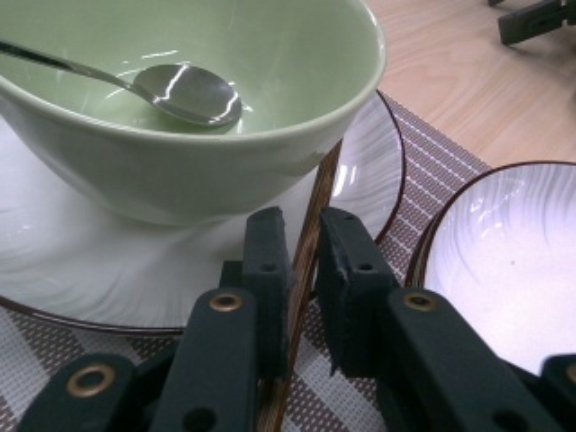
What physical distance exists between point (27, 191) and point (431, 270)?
0.147 metres

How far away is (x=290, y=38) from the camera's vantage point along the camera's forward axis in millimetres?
161

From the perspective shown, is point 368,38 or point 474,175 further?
point 474,175

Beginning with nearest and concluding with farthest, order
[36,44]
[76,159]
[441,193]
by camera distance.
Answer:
1. [76,159]
2. [36,44]
3. [441,193]

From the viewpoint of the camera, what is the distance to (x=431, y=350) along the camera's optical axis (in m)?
0.059

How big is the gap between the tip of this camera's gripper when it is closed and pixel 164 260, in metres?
0.056

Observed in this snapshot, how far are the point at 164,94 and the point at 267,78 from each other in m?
0.047

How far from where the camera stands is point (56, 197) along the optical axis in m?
0.147

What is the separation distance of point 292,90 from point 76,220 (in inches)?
3.98

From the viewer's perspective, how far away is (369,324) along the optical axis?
7.7cm

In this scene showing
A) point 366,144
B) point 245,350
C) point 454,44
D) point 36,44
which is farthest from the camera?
point 454,44

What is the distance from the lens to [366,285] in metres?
0.075

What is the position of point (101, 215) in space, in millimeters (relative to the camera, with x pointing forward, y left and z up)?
(147, 72, 0)

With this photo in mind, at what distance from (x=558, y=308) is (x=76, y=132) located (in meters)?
0.174

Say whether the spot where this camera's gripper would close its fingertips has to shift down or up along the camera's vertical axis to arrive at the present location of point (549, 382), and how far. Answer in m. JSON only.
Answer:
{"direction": "down", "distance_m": 0.016}

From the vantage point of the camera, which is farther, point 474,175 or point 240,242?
point 474,175

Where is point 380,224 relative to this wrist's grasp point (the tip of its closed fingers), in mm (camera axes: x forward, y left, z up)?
(19, -29, 5)

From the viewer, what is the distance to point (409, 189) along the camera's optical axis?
0.639ft

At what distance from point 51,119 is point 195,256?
0.255 feet

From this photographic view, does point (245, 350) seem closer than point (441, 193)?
Yes

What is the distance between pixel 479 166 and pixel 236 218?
0.143 m

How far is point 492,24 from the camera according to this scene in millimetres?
355

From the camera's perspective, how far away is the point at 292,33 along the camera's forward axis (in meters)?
0.159

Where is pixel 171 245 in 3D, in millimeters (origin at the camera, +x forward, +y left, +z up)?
(146, 44, -11)

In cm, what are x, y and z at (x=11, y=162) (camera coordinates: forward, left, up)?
(14.5, 10.8, 2.1)

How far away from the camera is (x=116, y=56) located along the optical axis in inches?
6.11

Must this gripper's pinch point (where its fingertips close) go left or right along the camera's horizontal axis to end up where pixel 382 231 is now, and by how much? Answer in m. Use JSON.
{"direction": "right", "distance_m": 0.028}
